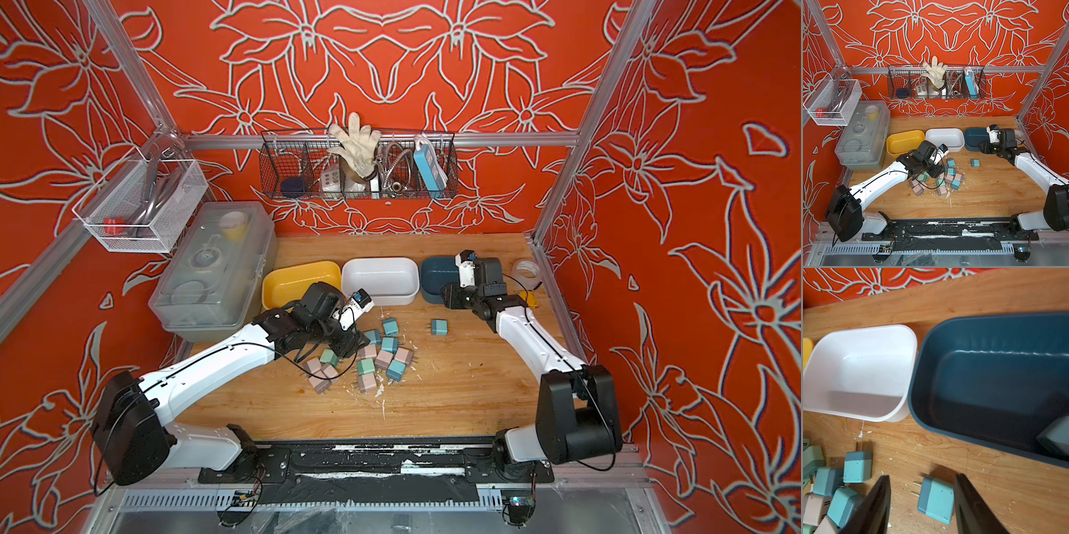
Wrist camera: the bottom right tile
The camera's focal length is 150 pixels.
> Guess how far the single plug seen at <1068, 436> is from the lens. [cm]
17.2 centimetres
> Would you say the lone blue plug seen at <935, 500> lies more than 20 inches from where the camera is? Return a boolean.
false
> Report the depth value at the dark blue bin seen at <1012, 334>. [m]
0.227 metres
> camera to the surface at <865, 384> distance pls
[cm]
31.7 centimetres
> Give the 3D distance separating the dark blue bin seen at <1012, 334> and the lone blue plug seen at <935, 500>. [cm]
24.1 centimetres
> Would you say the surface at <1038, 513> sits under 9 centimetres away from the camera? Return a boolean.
false
